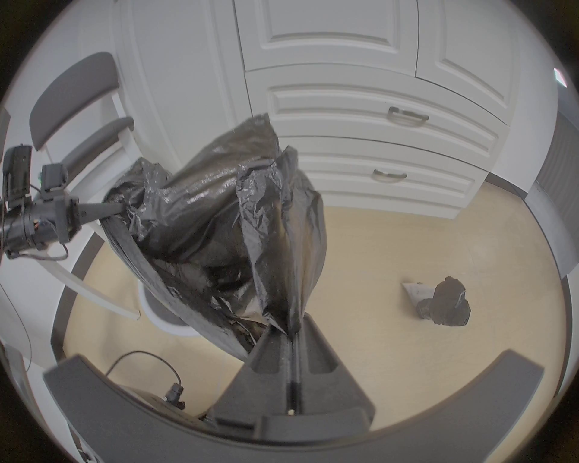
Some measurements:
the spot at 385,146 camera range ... 351 millimetres
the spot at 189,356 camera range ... 283 millimetres
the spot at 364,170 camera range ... 425 millimetres
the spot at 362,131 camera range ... 337 millimetres
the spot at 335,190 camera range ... 507 millimetres
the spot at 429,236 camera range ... 449 millimetres
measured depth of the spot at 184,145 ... 436 millimetres
